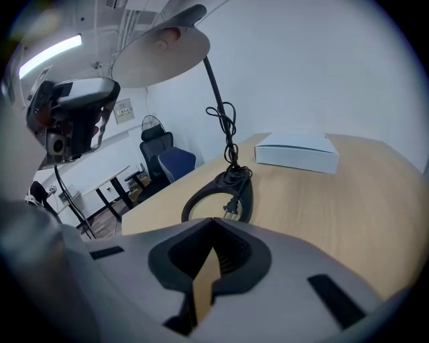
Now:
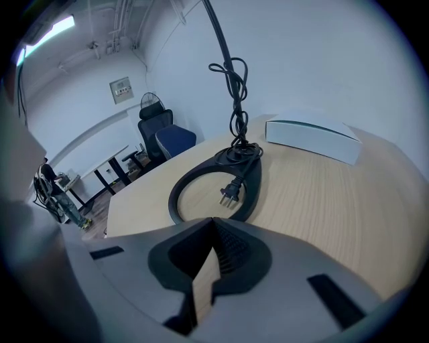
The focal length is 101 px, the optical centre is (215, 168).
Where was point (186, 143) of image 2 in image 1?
[187, 164]
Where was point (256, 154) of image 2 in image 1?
[247, 176]
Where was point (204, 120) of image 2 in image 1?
[202, 141]
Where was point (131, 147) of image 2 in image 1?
[132, 167]
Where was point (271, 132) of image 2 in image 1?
[260, 155]
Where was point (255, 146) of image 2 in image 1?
[246, 169]
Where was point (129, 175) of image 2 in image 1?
[130, 194]
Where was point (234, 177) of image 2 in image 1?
[232, 196]
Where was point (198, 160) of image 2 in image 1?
[201, 182]
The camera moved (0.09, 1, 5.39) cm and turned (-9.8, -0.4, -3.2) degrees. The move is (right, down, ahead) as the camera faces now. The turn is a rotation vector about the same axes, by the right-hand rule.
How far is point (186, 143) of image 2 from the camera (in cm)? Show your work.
Same point in image 1: (187, 164)
Lens distortion: small
Without the rotation = (187, 164) rotated by (9.8, 0.4, 3.2) degrees = (188, 145)
Shift in x = 188 − 186 = 2 px, too small to triangulate
Depth by eye ≈ 83.9 cm
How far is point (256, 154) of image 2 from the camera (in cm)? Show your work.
Same point in image 1: (247, 176)
Lens distortion: small
Without the rotation = (247, 176) rotated by (9.8, 0.4, 3.2) degrees = (248, 160)
Shift in x = 248 − 256 = -8 px, too small to triangulate
Depth by eye ≈ 18.6 cm
